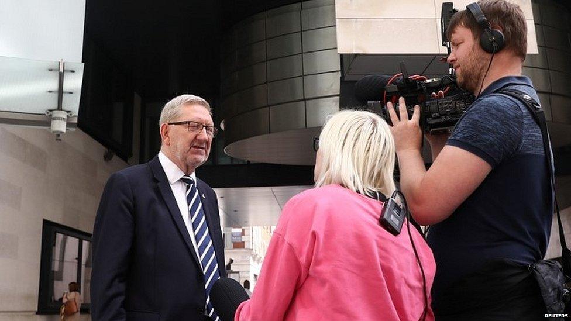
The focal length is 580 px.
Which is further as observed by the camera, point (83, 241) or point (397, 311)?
point (83, 241)

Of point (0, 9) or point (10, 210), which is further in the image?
point (10, 210)

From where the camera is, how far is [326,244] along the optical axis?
157cm

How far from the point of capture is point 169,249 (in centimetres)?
276

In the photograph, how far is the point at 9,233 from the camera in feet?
32.0

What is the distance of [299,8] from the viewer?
11945 millimetres

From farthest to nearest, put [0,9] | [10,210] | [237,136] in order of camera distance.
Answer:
[237,136]
[10,210]
[0,9]

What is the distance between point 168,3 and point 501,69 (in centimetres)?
1069

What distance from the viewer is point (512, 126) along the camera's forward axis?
179 cm

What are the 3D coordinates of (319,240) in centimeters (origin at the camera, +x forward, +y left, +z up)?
(156, -9, -22)

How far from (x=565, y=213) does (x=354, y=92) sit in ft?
54.9

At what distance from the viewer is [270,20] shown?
1217cm

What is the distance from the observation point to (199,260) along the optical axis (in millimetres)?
2828

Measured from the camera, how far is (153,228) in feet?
9.11

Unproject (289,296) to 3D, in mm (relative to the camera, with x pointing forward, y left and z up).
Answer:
(1577, -10, -371)

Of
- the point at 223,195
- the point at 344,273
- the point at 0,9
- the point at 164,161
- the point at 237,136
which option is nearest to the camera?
the point at 344,273

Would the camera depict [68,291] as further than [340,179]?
Yes

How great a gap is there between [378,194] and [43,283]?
10.3 meters

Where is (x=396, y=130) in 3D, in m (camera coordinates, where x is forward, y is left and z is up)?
(2.03, -0.39, 0.10)

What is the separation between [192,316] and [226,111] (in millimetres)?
10717

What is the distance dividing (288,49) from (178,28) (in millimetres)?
2783

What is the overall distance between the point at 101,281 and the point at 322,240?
1.40 m

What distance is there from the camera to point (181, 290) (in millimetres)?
2709
